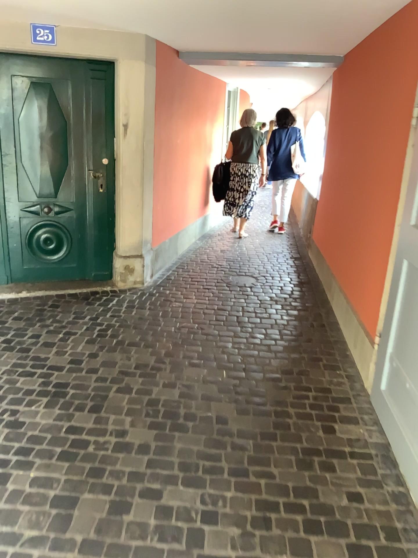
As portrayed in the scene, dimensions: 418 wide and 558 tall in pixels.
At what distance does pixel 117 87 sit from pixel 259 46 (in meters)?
1.18

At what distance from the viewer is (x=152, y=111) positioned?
3928mm

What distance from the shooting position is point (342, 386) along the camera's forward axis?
2.77 m

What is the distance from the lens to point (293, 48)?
3793 mm

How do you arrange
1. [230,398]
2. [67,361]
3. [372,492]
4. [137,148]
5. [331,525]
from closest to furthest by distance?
[331,525] < [372,492] < [230,398] < [67,361] < [137,148]

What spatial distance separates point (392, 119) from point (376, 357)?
4.39 ft

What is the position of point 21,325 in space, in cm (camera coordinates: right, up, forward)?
(-135, -38, 338)

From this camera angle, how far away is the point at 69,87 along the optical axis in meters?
3.72

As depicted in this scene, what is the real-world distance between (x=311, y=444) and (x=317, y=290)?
2.24 meters

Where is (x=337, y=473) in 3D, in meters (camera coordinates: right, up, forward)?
(0.58, -0.89, 2.08)

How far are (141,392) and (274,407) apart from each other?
2.44 feet

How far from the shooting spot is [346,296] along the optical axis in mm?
3508

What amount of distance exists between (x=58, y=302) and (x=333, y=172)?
2666 mm

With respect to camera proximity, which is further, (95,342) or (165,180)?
(165,180)

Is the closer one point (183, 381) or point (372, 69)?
point (183, 381)

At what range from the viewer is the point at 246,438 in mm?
2281

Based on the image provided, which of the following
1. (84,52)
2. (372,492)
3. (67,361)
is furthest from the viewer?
(84,52)

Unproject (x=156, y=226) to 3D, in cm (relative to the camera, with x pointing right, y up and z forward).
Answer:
(-48, 44, 439)

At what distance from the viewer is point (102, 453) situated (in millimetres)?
2133

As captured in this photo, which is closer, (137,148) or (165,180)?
(137,148)

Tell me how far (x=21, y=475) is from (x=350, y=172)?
3.02 m

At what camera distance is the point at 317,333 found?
3.46 metres

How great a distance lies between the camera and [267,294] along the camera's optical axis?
4.16 m
